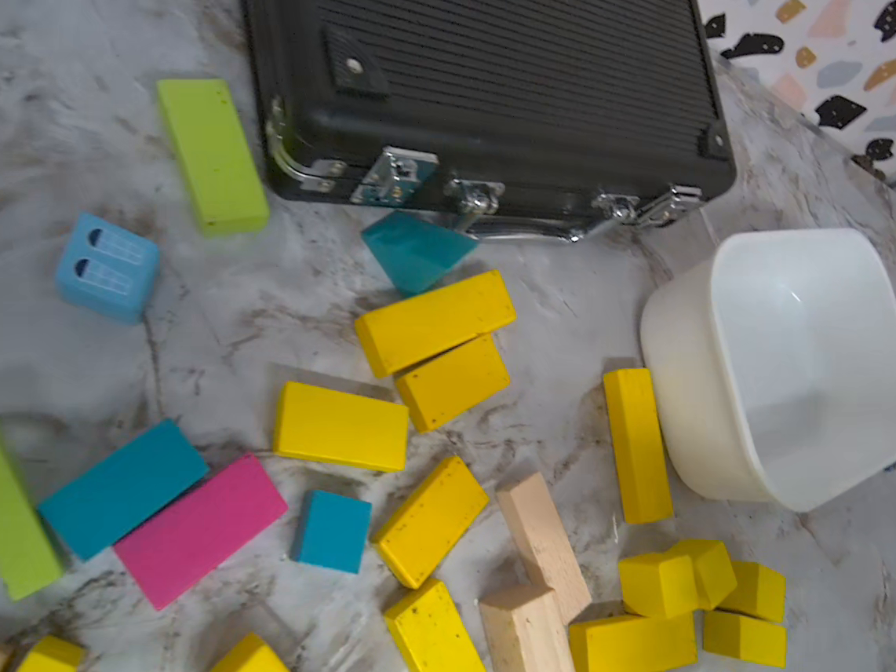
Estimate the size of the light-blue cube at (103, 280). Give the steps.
Physical size ~ 3.1 cm
Opposite edges: (92, 310), (124, 230)
Size in pixels = sqrt((124 - 92)**2 + (310 - 230)**2) = 86 px
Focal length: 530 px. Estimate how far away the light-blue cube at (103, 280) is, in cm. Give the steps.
Distance = focal length * physical size / size in pixels = 530 * 3.1 / 86 = 19.1 cm
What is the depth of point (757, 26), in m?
0.489
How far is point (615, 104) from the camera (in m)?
0.292
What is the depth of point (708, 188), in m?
0.333
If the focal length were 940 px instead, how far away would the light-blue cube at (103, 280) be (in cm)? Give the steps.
Distance = focal length * physical size / size in pixels = 940 * 3.1 / 86 = 33.9 cm
